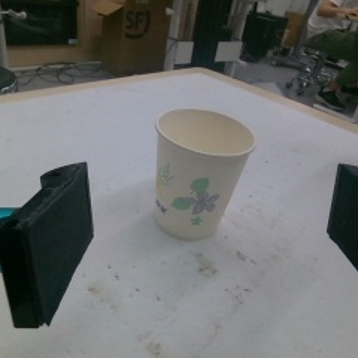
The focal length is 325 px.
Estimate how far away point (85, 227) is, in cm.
9.7
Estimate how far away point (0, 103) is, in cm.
39.2
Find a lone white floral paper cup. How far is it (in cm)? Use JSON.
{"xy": [203, 173], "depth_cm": 20.6}
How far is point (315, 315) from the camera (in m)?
0.208
